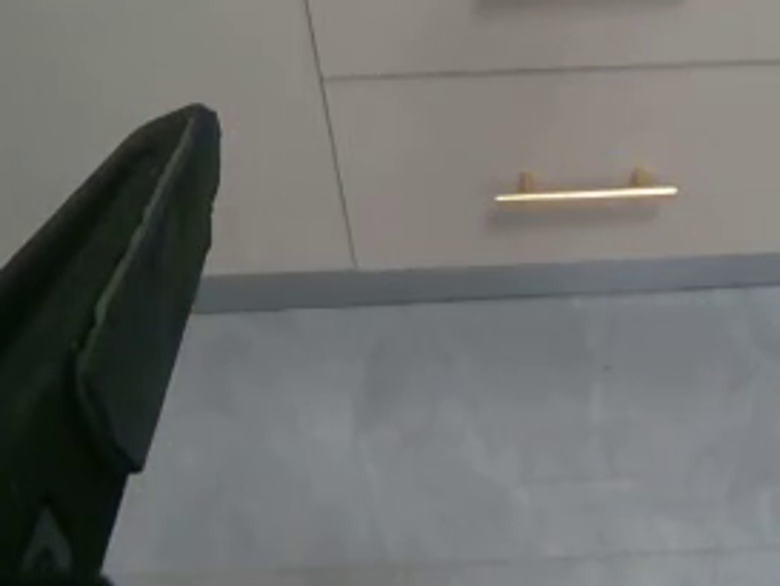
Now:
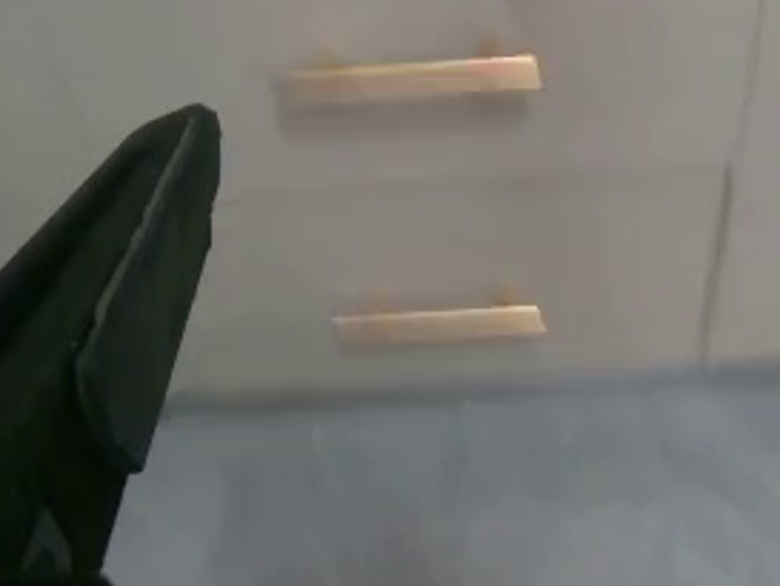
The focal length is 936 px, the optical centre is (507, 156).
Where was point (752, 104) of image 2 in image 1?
out of view
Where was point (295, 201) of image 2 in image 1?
[473, 82]
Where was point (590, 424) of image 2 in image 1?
[698, 310]
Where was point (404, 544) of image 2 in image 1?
[542, 403]
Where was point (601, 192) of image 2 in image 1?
[734, 83]
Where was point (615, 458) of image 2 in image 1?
[724, 338]
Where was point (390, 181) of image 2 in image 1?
[557, 65]
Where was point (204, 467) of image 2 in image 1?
[356, 340]
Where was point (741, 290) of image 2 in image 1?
out of view
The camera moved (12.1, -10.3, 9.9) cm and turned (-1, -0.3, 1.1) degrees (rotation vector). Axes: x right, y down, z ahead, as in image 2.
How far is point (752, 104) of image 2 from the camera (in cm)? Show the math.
Match in image 1: out of view, so can't triangulate
Depth ≈ 61.0 cm
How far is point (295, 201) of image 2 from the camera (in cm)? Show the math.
Match in image 1: (473, 82)
Lens distortion: small
Corrected for the turn = (473, 82) rotated by (1, 0.3, -1.1) degrees = (476, 66)
Shift in x = 476 − 295 = 181 px
Pixels from centre = 476 − 507 = -31 px
Depth = (focal length × move right − pixels from centre × move ahead) ÷ shift = (936 × 12.1 − (-31) × 9.9) ÷ 181 = (11325.6 − (-306.9)) ÷ 181 = 11632.5 ÷ 181 = 64.3 cm
